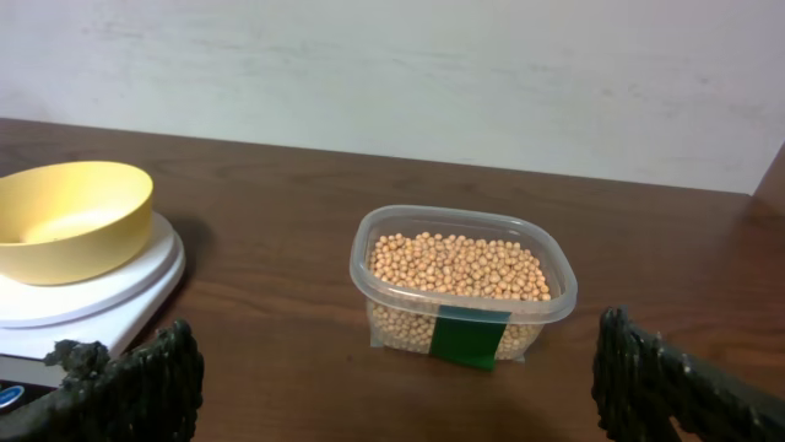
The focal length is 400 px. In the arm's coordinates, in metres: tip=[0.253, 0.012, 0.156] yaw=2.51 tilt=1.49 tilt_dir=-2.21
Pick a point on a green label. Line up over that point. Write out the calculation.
Green label: at (464, 344)
Going straight down, the gripper lands: below the picture
Gap right in the picture ~ 0.063 m
Gap up in the picture ~ 0.138 m
Picture right, in the arm's axes = (cos(yaw), sin(yaw)) = (cos(2.51), sin(2.51)) = (-0.807, 0.590)
Picture up, in the arm's axes = (-sin(yaw), cos(yaw)) = (-0.590, -0.807)
Move = gap right * picture right + gap up * picture up = 0.063 * (-0.807, 0.590) + 0.138 * (-0.590, -0.807) = (-0.132, -0.074) m
New position = tip + move = (0.253, 0.012) + (-0.132, -0.074) = (0.121, -0.062) m
Distance to move = sqrt((-0.132)**2 + (-0.074)**2) = 0.151 m
Lined up before moving (within 0.02 m)? 0.151 >= 0.02, so no
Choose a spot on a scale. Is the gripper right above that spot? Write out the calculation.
Scale: at (99, 308)
Going straight down, the gripper lands: below the picture
Gap right in the picture ~ -0.194 m
Gap up in the picture ~ 0.143 m
Picture right, in the arm's axes = (cos(yaw), sin(yaw)) = (cos(2.51), sin(2.51)) = (-0.807, 0.590)
Picture up, in the arm's axes = (-sin(yaw), cos(yaw)) = (-0.590, -0.807)
Move = gap right * picture right + gap up * picture up = -0.194 * (-0.807, 0.590) + 0.143 * (-0.590, -0.807) = (0.072, -0.230) m
New position = tip + move = (0.253, 0.012) + (0.072, -0.230) = (0.325, -0.218) m
Distance to move = sqrt(0.072**2 + (-0.230)**2) = 0.241 m
Lined up (within 0.02 m)? 0.241 >= 0.02, so no
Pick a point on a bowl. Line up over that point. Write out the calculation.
Bowl: at (77, 204)
Going straight down, the gripper lands: below the picture
Gap right in the picture ~ -0.256 m
Gap up in the picture ~ 0.228 m
Picture right, in the arm's axes = (cos(yaw), sin(yaw)) = (cos(2.51), sin(2.51)) = (-0.807, 0.590)
Picture up, in the arm's axes = (-sin(yaw), cos(yaw)) = (-0.590, -0.807)
Move = gap right * picture right + gap up * picture up = -0.256 * (-0.807, 0.590) + 0.228 * (-0.590, -0.807) = (0.072, -0.335) m
New position = tip + move = (0.253, 0.012) + (0.072, -0.335) = (0.325, -0.323) m
Distance to move = sqrt(0.072**2 + (-0.335)**2) = 0.343 m
Lined up before moving (within 0.02 m)? 0.343 >= 0.02, so no
